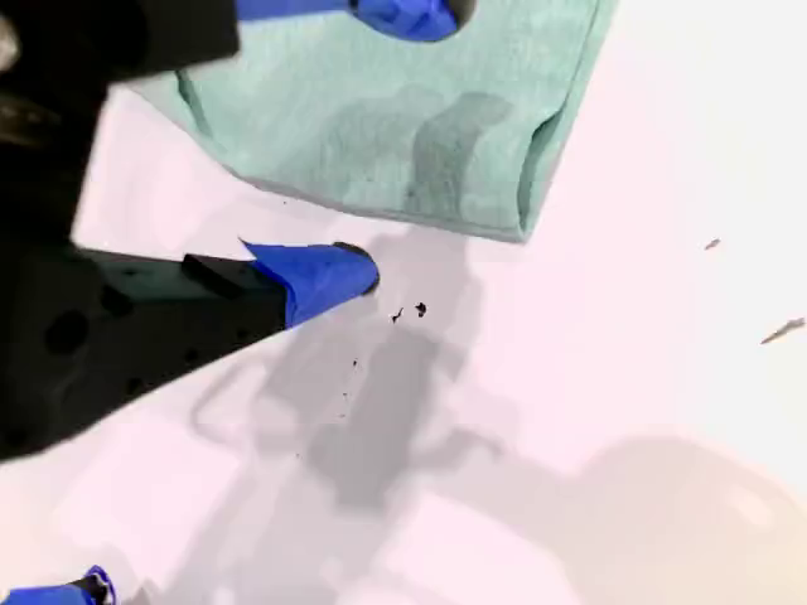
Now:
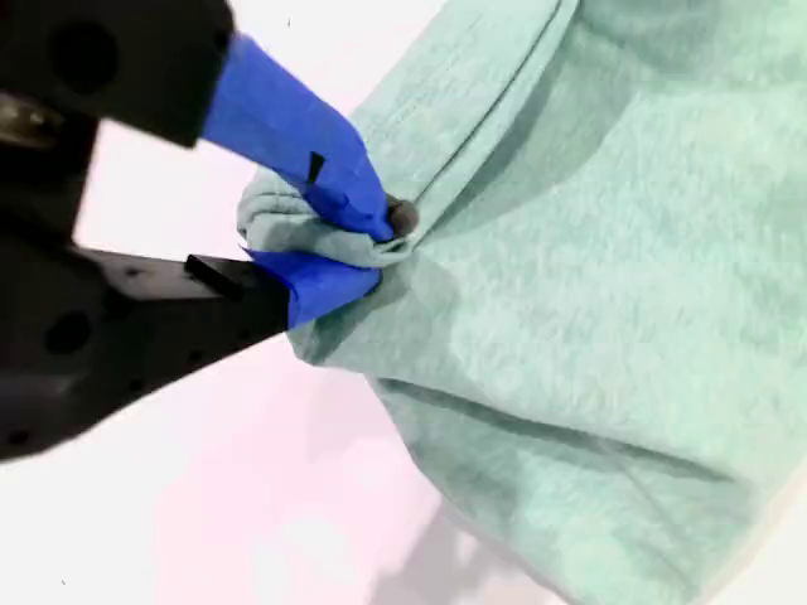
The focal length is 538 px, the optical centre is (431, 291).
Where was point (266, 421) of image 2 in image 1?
out of view
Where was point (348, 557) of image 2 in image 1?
out of view
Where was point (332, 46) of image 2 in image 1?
out of view
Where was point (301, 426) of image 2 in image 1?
out of view
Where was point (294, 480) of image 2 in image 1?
out of view
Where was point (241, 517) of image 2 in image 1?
out of view
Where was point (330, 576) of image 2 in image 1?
out of view
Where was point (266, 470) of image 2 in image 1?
out of view
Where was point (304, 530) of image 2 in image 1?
out of view
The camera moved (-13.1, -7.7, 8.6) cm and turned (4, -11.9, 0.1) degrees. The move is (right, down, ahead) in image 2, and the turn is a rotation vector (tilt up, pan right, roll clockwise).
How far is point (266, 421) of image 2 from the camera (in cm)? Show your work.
In image 1: out of view, so can't triangulate
Depth by eye: about 25.2 cm
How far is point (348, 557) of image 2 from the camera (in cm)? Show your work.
In image 1: out of view, so can't triangulate
Depth by eye: about 20.3 cm
